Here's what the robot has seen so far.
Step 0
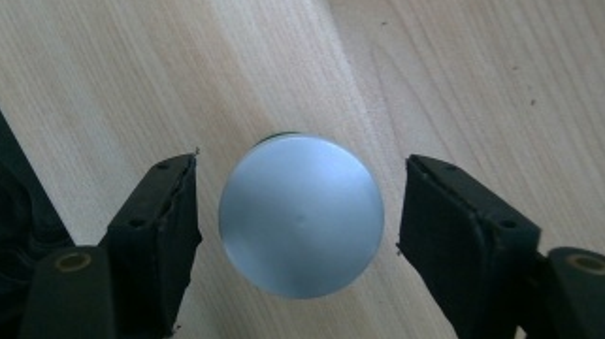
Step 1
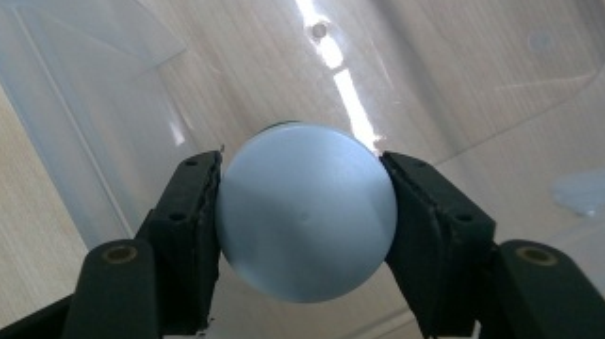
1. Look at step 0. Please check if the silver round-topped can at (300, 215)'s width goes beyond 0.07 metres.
No
